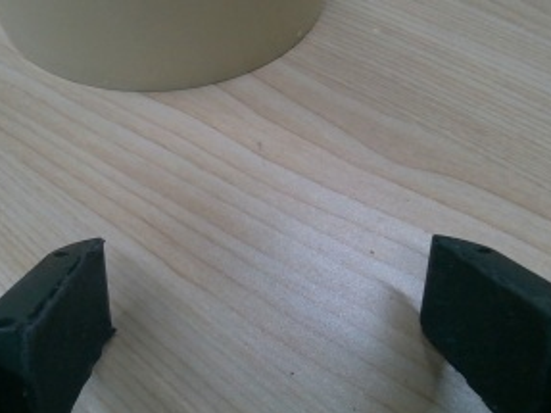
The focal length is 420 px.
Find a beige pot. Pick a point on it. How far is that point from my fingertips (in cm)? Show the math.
Where the fingertips would meet: pixel (262, 254), depth ≈ 11.2 cm
Beige pot: pixel (144, 45), depth ≈ 12.6 cm
Ahead = object depth − fingertip depth = 12.6 − 11.2 = 1.4 cm
Right of the fingertips ≈ -3.4 cm
Down from the fingertips ≈ -6.2 cm
Straight-line distance = √(ahead² + right² + down²) = √(1.4² + (-3.4)² + (-6.2)²) = 7.2 cm
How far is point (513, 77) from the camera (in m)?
0.145
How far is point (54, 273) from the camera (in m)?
0.069
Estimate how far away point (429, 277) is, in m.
0.087
